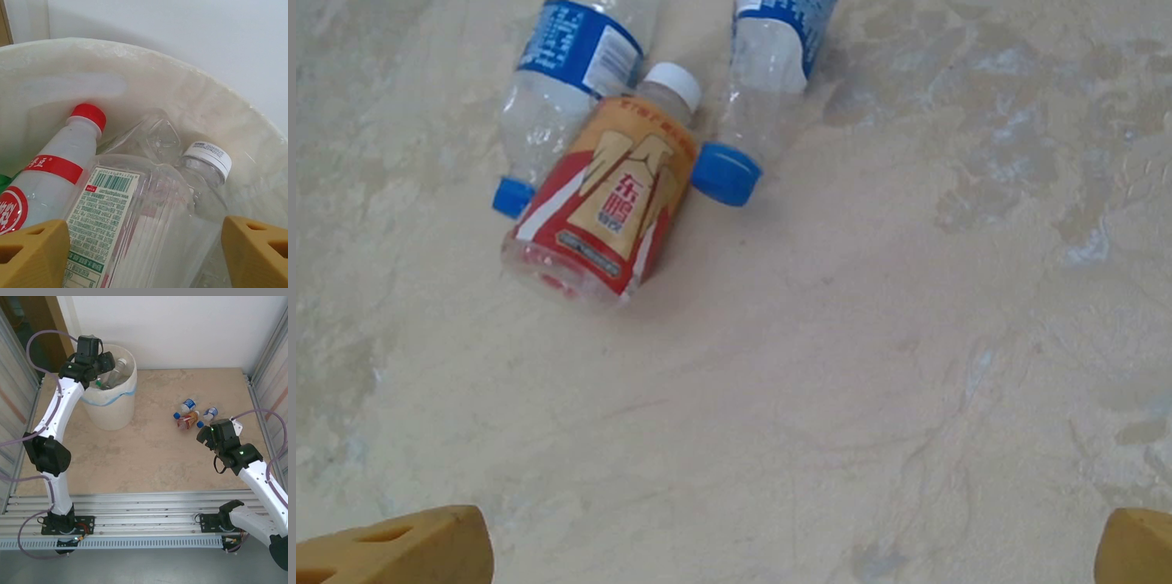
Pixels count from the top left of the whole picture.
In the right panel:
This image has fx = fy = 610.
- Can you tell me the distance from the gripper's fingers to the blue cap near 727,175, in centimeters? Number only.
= 21.2
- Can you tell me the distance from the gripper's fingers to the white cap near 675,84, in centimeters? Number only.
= 27.4
